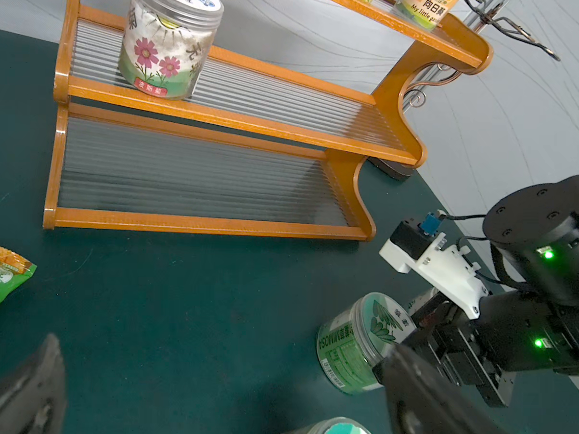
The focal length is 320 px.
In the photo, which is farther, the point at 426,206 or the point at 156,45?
the point at 426,206

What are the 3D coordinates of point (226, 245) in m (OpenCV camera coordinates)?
(-0.088, 0.035, 0.440)

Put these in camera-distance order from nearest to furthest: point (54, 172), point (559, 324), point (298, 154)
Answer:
point (559, 324) → point (54, 172) → point (298, 154)

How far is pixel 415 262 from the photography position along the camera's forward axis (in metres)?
0.328

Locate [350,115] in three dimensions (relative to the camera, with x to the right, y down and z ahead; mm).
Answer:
(88, -147, 507)

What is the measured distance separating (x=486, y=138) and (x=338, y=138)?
0.548 m

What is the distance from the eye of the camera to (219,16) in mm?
272

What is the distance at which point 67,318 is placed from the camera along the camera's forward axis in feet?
0.944

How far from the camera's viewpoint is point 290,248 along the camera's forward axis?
0.504 m

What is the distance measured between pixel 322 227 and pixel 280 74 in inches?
8.96

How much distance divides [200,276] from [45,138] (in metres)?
0.267

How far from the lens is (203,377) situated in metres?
0.337

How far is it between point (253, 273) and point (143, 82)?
0.265m

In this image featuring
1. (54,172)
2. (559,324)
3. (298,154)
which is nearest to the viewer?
(559,324)

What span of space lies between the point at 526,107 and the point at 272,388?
29.85 inches

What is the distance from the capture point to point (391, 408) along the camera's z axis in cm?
10.8

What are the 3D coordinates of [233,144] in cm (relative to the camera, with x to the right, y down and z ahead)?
(-10.0, -11.8, 54.3)

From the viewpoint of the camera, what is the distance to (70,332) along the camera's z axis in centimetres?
28.4

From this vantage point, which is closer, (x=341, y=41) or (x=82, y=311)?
(x=82, y=311)

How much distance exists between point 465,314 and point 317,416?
184mm

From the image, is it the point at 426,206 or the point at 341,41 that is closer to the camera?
the point at 341,41

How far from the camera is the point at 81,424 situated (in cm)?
26.0

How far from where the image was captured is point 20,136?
0.346m
